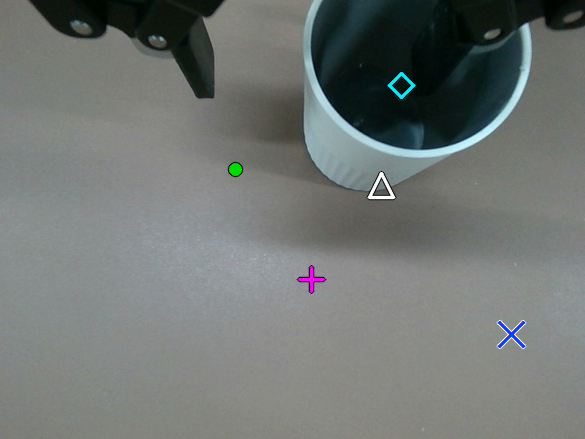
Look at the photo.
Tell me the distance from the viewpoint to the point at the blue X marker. 20.8 cm
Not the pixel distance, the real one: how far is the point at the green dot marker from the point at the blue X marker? 19.2 cm
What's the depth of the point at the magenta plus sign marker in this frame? 21.2 cm
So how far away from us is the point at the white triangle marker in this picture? 19.8 cm
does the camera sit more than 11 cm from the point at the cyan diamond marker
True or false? true
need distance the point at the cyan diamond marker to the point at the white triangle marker 6.1 cm
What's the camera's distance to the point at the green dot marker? 21.7 cm
